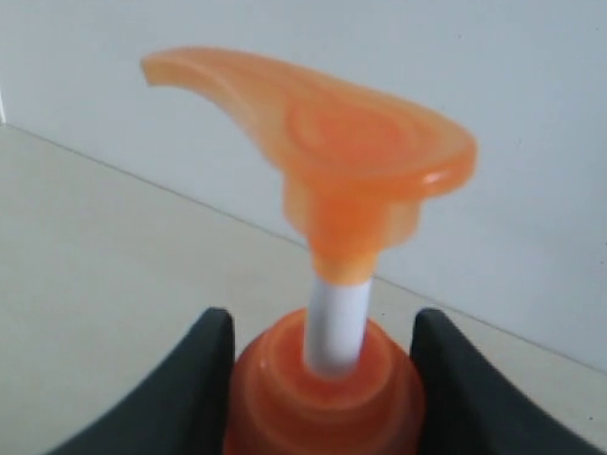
Q: Say the depth of the spot at pixel [113, 149].
A: 0.619 m
Q: Determine whether the spot at pixel [261, 202] is positioned farther from the camera than the spot at pixel [258, 16].
A: Yes
Q: At what distance from the camera does the spot at pixel [80, 18] appear?
A: 0.545 m
Q: Out of the spot at pixel [463, 309] and the spot at pixel [521, 201], which one is the farther away?
A: The spot at pixel [463, 309]
Q: Camera distance of the spot at pixel [241, 281]?
A: 0.537 m
